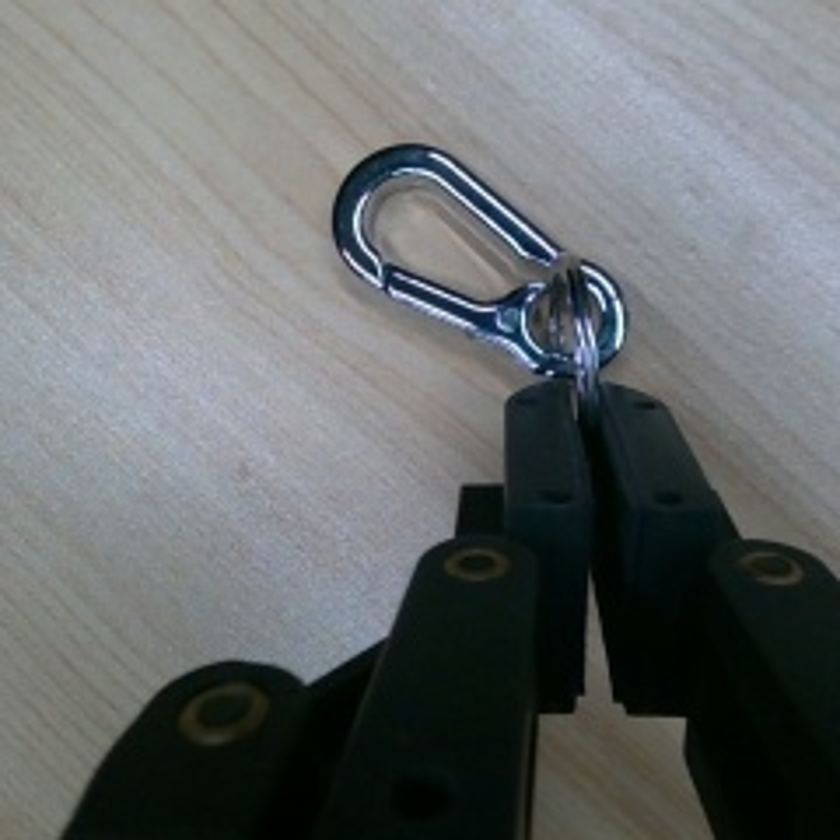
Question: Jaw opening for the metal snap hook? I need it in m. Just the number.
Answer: 0.020

